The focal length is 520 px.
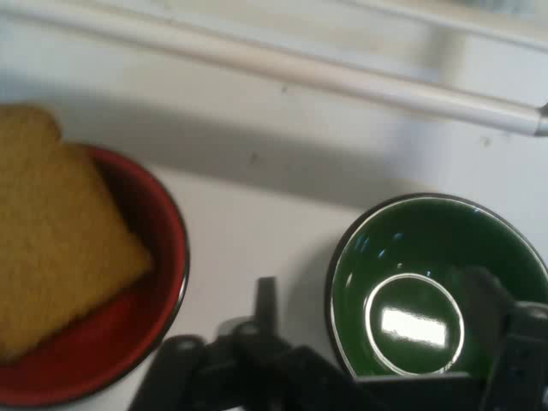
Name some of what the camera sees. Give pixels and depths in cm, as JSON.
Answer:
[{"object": "green bowl", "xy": [428, 248], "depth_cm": 37.7}, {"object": "door handle", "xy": [342, 73], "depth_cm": 28.5}, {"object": "red bowl", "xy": [163, 258], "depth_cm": 32.5}]

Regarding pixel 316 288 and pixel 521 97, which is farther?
pixel 521 97

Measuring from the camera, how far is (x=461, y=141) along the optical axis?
1.480 feet

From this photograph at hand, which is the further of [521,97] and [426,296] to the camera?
[521,97]

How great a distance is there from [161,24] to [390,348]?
258 millimetres

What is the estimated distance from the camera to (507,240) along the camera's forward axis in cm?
35.3

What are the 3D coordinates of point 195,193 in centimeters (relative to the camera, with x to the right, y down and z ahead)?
(-6.1, -0.9, 39.8)

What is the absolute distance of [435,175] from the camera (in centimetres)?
43.6

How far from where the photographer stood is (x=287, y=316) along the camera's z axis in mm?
373

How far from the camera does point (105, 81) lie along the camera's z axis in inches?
16.58

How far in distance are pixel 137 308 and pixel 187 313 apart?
4.1 cm

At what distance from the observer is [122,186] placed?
0.330 metres

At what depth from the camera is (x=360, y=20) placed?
47.9 cm

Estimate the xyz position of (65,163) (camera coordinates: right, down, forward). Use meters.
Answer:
(-0.123, -0.025, 0.307)

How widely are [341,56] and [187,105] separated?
145 mm

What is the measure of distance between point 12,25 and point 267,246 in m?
0.276

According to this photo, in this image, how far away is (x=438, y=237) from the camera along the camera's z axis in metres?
0.371
